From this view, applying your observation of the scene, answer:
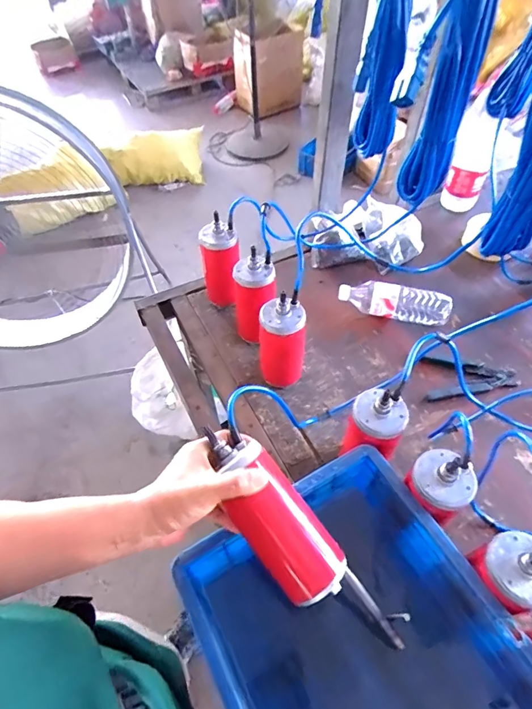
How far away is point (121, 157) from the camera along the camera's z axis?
7.218 ft

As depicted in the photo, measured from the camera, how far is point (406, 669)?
51.1 centimetres

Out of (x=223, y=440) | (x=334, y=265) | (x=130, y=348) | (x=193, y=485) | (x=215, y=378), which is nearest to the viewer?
(x=193, y=485)

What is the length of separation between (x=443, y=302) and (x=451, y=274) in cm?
17.9

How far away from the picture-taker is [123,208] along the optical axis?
130.4cm

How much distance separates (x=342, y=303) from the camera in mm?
898

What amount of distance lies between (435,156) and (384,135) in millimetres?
136

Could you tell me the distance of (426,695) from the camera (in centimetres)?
49.5

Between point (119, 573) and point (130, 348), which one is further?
point (130, 348)

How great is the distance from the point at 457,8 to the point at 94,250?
1.281 m

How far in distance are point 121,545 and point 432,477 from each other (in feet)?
1.191

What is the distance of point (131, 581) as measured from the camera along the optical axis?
130.7 cm

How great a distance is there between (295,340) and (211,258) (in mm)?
311

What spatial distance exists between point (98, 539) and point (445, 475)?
15.34 inches

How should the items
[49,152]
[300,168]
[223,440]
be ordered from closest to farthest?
[223,440]
[49,152]
[300,168]

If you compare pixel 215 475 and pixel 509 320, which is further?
pixel 509 320

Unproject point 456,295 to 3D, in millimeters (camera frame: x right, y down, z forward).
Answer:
(447, -139, 980)

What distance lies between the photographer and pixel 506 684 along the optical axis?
46.7cm

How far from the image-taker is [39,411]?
5.265 ft

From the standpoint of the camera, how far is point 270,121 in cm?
261.5

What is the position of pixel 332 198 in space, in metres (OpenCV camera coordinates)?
(0.152, -0.356, 0.956)

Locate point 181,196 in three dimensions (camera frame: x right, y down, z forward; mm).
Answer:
(-507, -951, 2524)

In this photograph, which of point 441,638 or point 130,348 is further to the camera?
point 130,348
